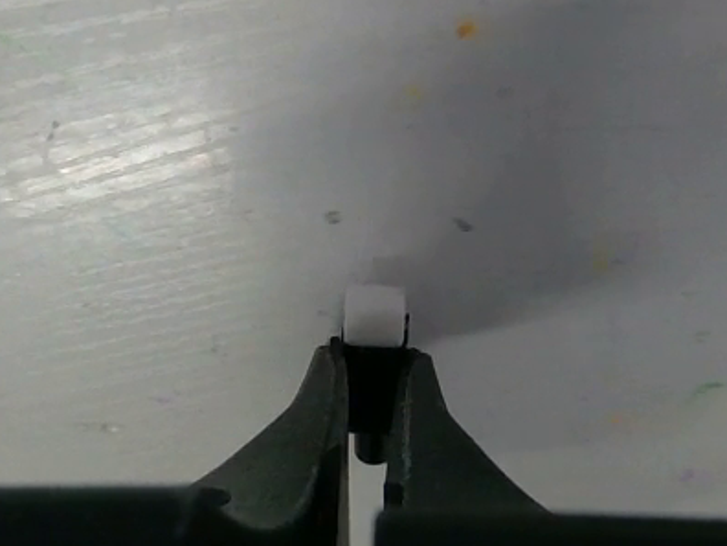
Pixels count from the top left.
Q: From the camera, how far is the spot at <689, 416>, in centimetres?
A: It's 17.6 cm away.
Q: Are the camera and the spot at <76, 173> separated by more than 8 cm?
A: yes
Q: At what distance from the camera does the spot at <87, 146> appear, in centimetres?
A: The depth is 13.4 cm.
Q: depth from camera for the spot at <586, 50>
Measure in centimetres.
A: About 12.7 cm from the camera.
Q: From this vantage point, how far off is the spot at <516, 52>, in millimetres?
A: The depth is 127 mm.
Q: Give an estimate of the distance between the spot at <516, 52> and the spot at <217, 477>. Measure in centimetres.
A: About 8.8 cm, straight-line.
